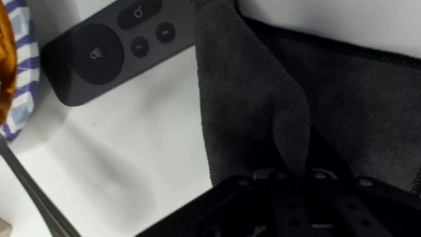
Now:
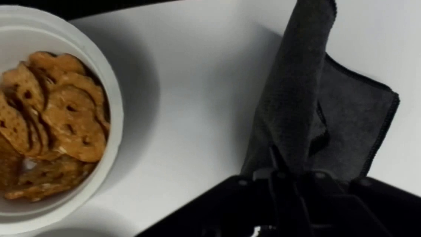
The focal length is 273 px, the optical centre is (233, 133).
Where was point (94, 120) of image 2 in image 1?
out of view
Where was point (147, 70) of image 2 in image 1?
out of view
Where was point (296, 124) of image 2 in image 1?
moved
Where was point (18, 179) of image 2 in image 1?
out of view
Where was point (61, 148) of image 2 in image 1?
out of view
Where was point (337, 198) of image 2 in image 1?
on the gripper
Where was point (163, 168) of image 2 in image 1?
out of view
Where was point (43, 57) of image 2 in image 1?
out of view
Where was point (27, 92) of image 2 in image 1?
out of view
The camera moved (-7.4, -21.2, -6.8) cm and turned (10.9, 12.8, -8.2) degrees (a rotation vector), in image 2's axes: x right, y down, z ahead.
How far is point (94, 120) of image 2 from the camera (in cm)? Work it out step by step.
Match in image 1: out of view, so can't triangulate
Estimated depth ≈ 21.1 cm
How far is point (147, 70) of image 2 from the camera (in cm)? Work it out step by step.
Match in image 1: out of view, so can't triangulate
Estimated depth ≈ 25.0 cm
